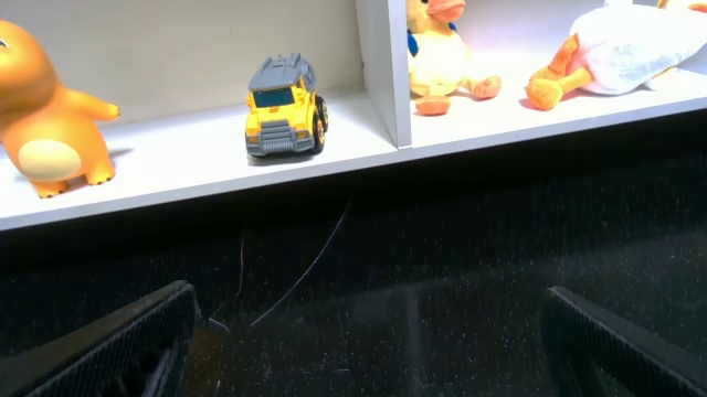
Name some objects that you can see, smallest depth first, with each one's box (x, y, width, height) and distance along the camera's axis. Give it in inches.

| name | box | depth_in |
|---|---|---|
| orange dinosaur toy | [0, 21, 119, 177] | 11.2 |
| yellow toy truck | [245, 54, 83, 104] | 11.4 |
| white plush duck | [526, 0, 181, 110] | 11.5 |
| yellow plush duck | [407, 0, 95, 116] | 13.2 |

